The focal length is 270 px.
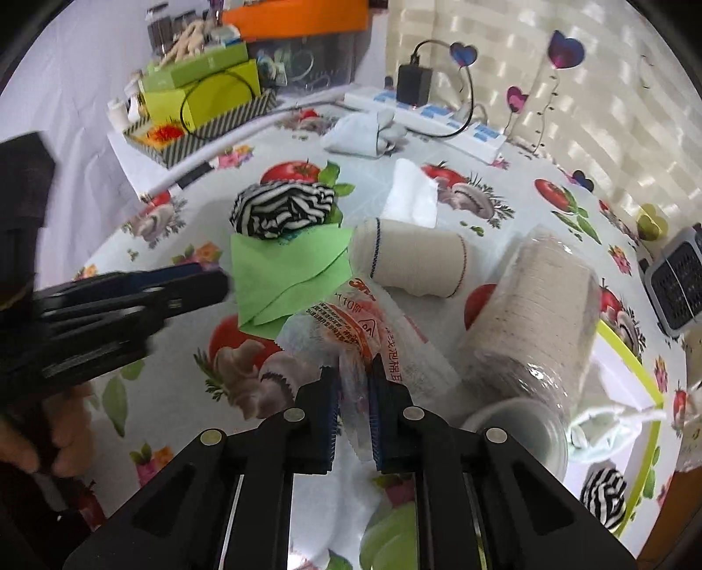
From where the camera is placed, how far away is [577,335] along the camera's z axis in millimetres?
107

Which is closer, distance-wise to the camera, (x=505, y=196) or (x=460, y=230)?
(x=460, y=230)

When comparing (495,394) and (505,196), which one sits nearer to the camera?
(495,394)

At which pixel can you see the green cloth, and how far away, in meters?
(284, 273), 0.188 meters

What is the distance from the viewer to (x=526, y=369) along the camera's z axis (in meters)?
0.105

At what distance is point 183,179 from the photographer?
27.7 cm

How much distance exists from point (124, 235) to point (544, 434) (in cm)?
41.2

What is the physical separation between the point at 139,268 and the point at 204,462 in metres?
0.241

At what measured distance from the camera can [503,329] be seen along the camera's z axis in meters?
0.124

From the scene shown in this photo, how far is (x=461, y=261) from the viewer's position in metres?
0.161

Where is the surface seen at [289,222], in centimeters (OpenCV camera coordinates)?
(-4.8, -5.7, 20.6)

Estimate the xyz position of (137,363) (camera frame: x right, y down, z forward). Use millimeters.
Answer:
(-170, 56, 163)

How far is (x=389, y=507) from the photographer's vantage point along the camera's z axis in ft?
0.407

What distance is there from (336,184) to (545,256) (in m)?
0.201

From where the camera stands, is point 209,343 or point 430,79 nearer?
point 209,343

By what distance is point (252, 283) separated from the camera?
0.603ft

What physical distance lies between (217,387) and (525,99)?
53.5 centimetres

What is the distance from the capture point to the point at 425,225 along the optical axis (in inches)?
8.08
